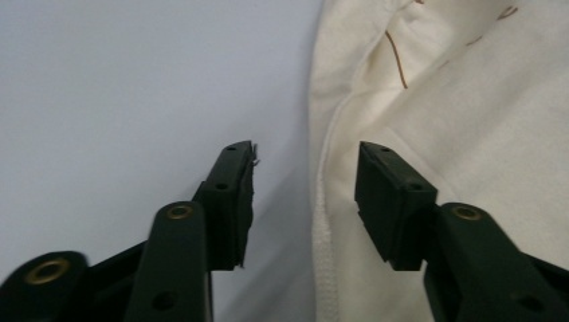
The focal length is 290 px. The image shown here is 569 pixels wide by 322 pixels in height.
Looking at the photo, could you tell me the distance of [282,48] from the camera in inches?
6.24

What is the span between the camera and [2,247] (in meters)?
0.108

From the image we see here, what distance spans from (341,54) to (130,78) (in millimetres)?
109

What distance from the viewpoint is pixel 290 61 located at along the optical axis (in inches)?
6.11

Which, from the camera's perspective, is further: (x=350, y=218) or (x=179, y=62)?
(x=179, y=62)

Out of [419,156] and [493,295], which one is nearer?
[493,295]

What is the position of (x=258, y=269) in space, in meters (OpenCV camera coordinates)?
(-0.010, 0.041, 0.111)

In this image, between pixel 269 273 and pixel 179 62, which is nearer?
pixel 269 273

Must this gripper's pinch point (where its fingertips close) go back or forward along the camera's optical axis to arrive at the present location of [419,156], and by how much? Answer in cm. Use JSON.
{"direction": "forward", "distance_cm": 2.4}

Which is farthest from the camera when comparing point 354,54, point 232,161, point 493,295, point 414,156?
point 354,54

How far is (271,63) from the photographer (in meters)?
0.153

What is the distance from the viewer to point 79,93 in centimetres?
13.8

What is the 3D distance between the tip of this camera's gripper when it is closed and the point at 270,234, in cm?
3.2

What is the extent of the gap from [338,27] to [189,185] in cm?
11.8

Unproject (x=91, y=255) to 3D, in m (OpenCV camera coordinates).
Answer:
(-0.072, 0.035, 0.108)

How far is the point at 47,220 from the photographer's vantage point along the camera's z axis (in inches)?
4.43

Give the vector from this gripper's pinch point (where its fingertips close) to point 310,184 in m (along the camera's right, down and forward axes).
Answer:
(0.001, 0.008, 0.009)

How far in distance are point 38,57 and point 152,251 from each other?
0.486ft

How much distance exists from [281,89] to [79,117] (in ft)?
0.311

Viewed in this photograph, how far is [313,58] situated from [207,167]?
80mm

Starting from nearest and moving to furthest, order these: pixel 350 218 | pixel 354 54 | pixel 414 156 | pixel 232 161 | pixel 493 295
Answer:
pixel 493 295 → pixel 232 161 → pixel 350 218 → pixel 414 156 → pixel 354 54

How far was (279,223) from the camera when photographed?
118mm

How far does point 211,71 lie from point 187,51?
19 mm

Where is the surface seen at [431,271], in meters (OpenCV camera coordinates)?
(0.037, 0.028, 0.072)

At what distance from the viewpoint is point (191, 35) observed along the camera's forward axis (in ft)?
0.519

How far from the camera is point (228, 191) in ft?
0.244

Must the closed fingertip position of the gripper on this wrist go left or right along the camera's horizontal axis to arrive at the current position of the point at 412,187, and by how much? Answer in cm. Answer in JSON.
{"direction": "right", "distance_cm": 2.3}
